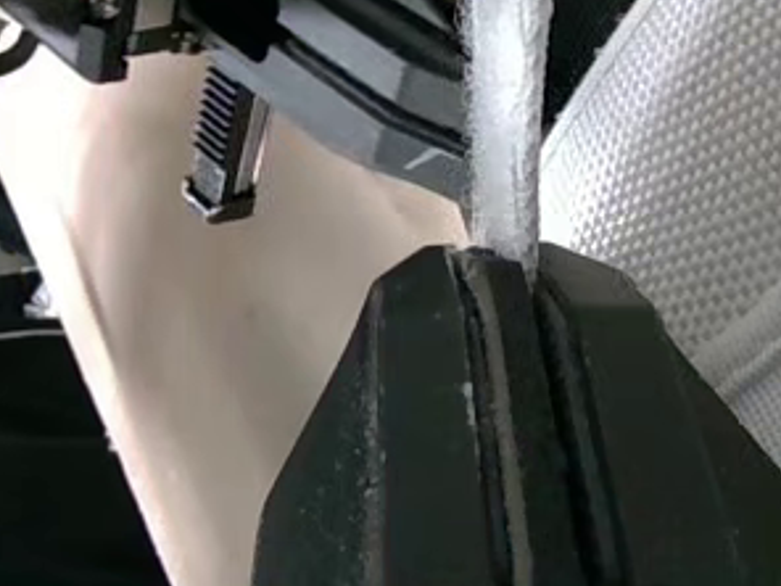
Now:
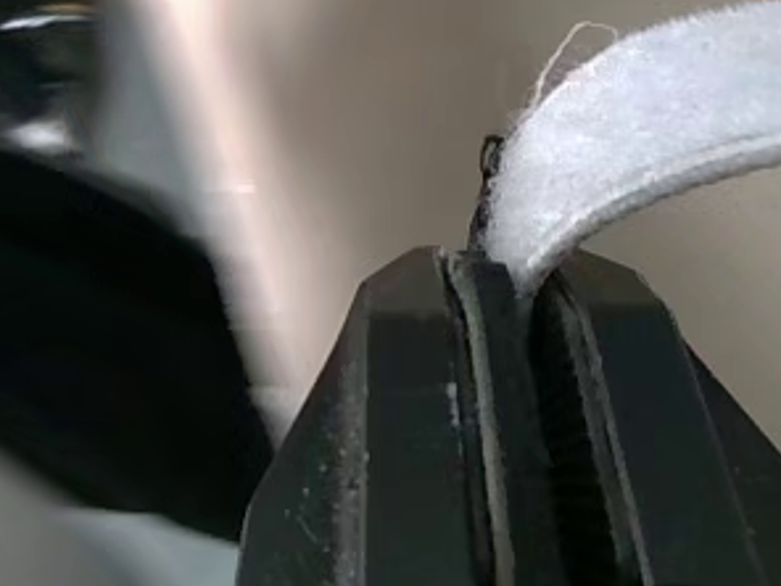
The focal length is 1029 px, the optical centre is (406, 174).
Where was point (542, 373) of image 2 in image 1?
on the gripper
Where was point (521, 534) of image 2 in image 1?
on the gripper
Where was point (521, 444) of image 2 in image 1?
on the gripper
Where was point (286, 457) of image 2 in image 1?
on the gripper
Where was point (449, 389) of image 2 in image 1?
on the gripper
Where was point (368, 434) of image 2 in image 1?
on the gripper
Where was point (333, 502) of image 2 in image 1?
on the gripper
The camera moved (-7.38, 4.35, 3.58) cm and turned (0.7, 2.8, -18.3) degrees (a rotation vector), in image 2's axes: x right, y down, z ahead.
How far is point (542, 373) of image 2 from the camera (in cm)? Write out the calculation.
Same point in image 1: it moves with the camera, so can't triangulate
Depth by eye: about 7.2 cm
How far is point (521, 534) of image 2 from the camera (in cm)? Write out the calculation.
Same point in image 1: it moves with the camera, so can't triangulate
Depth by eye: about 6.0 cm
